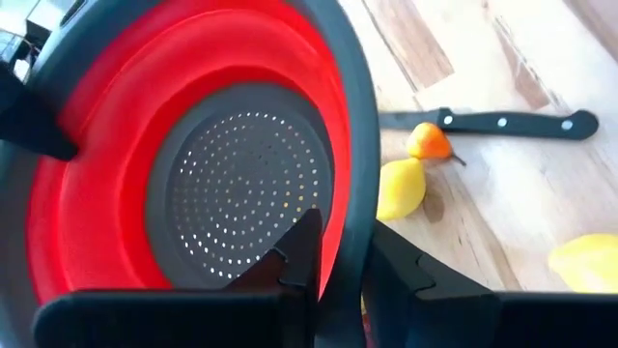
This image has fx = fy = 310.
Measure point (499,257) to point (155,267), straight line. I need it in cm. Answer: roughly 24 centimetres
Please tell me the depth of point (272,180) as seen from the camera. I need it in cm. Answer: roughly 17 centimetres
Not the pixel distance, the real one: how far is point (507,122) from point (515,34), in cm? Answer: roughly 8 centimetres
